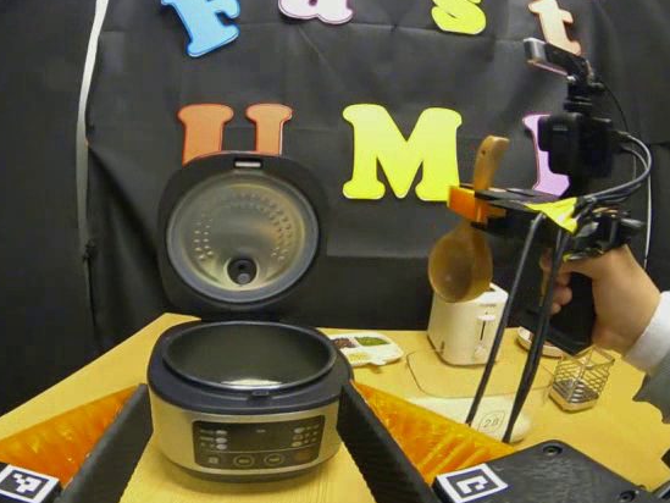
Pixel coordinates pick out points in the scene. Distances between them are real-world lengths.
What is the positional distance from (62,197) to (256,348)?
75.2 cm

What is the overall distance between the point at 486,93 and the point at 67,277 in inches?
50.98

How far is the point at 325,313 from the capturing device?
1014mm

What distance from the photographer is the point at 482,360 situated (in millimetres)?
683

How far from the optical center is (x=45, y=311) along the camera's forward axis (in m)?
0.796

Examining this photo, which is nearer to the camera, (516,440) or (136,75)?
(516,440)

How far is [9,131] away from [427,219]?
1086 mm

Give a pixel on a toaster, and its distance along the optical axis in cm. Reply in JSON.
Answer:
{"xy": [465, 326], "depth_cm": 68.6}

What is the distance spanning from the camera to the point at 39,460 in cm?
6.9

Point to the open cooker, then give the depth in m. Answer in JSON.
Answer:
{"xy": [245, 396], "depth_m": 0.329}

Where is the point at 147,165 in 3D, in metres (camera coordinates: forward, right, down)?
(0.928, -0.496, -0.260)

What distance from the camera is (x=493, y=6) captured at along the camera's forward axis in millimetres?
921

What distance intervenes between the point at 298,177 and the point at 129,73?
812 mm

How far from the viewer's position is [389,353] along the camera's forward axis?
752 millimetres

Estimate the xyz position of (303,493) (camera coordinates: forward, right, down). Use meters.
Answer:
(0.343, -0.017, 0.296)

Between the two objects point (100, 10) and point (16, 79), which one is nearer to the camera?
point (16, 79)

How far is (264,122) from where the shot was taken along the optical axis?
3.142ft

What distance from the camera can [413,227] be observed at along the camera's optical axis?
1.008m

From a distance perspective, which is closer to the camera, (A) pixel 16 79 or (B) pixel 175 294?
(B) pixel 175 294
